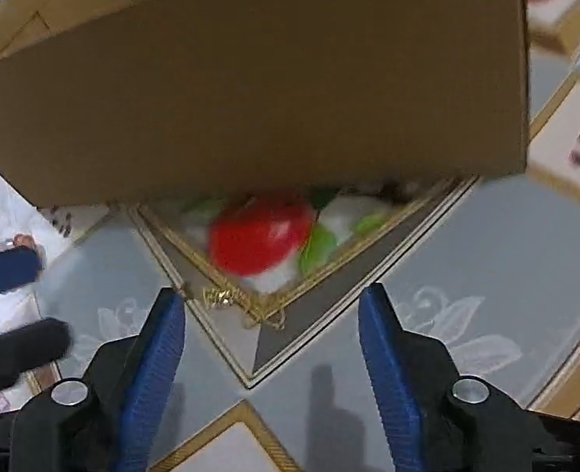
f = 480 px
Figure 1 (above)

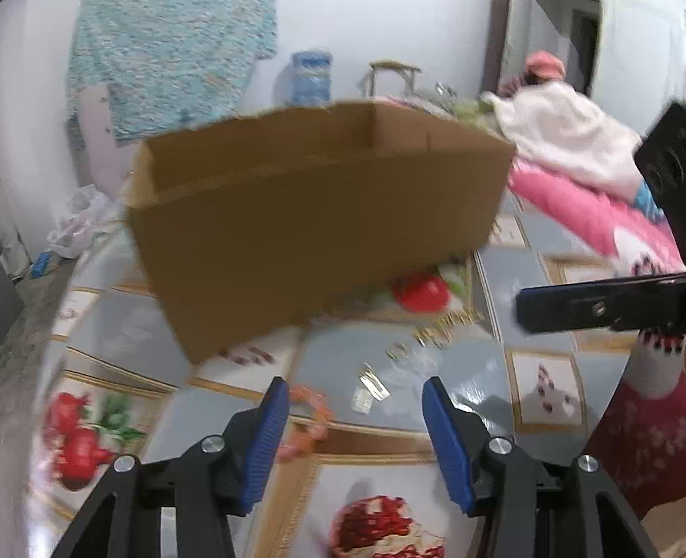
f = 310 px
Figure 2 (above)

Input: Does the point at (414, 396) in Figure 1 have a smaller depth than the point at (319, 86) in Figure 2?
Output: yes
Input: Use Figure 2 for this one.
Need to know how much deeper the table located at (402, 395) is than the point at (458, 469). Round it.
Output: about 10 centimeters
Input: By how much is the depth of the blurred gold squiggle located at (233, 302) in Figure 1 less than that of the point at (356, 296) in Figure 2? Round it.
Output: 4 centimeters
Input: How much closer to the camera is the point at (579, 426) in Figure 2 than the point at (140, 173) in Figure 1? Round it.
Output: 8 centimeters
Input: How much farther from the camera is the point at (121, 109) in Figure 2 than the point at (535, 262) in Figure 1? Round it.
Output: 116 centimeters
